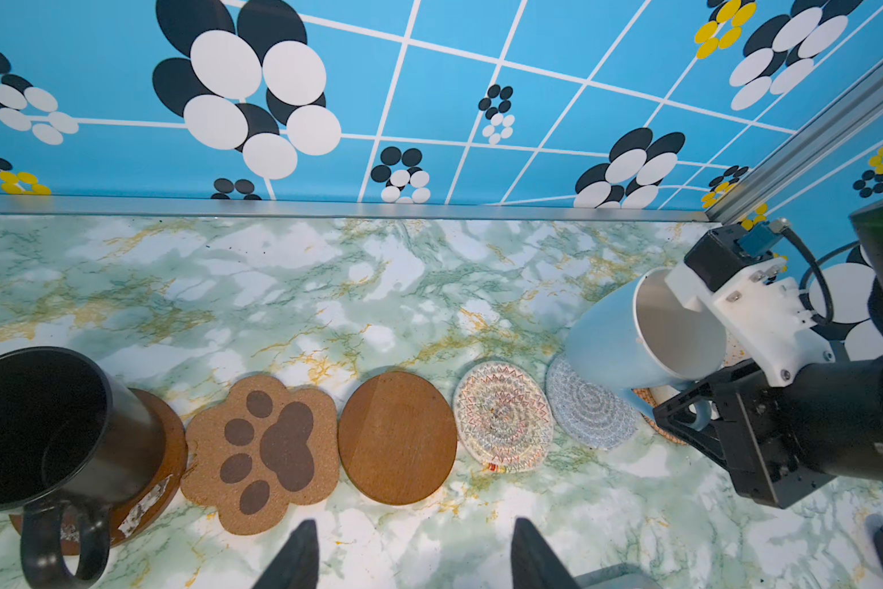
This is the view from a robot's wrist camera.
Okay, the tilted blue mug versus the table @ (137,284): which one's closer to the camera? the tilted blue mug
Guess how far the grey-blue coaster is from the lens. I need it in cm. roughly 40.7 cm
To grasp the bare brown disc, what opening width is needed (cm)? roughly 11.1 cm
Can you estimate how far the bare brown disc @ (398,436) is from the grey-blue coaster @ (589,411) (cm)? roughly 20.9 cm
